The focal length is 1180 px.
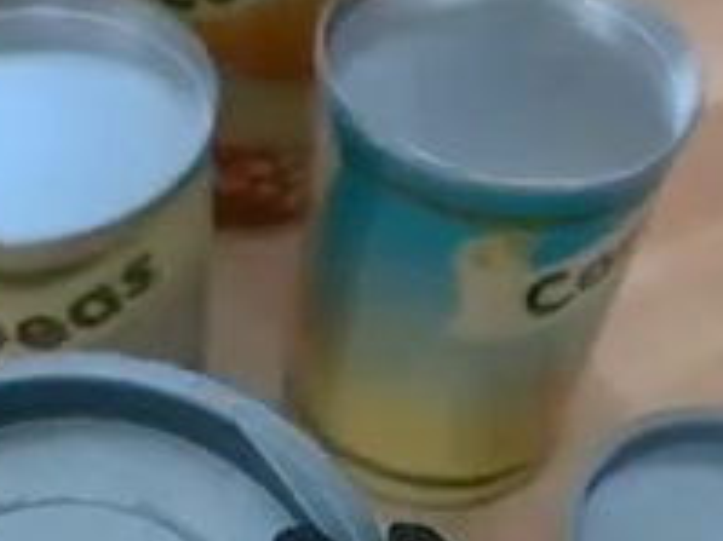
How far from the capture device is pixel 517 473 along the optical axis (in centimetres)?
27.5

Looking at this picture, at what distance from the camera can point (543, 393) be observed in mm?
251

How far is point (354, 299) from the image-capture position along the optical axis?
0.767ft

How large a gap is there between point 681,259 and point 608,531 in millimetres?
207

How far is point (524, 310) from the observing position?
0.730 feet

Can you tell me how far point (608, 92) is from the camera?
22.0 centimetres

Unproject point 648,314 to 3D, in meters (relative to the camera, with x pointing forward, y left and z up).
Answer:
(0.386, -0.090, -0.015)

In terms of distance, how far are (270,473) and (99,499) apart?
18mm

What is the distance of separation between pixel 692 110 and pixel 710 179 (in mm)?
228

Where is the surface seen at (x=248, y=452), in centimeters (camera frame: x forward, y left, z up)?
(11.5, 1.1, -1.8)

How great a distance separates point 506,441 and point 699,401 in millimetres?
126

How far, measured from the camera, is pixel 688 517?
0.712ft

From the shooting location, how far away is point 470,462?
0.861 feet

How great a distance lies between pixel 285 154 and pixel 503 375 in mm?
95

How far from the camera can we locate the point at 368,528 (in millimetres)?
108

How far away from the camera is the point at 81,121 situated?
20.0cm

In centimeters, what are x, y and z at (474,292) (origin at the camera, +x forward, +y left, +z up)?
(21.8, -2.0, -0.4)
